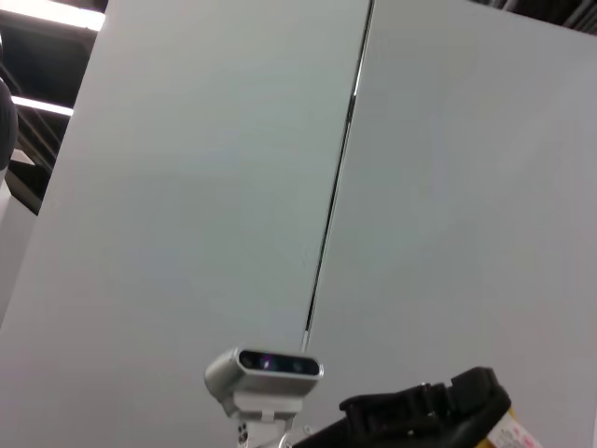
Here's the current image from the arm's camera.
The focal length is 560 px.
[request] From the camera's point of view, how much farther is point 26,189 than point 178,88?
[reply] 3.798 m.
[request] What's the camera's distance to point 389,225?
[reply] It's roughly 0.781 m from the lens.
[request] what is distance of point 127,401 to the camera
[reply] Its depth is about 0.683 m.
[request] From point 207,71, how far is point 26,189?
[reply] Best guess: 4.336 m.
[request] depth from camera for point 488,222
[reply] Maybe 0.803 m.
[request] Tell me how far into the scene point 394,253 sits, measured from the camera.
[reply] 0.773 m, roughly.
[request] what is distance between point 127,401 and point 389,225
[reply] It's about 0.404 m.
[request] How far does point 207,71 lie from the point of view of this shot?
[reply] Roughly 0.820 m.
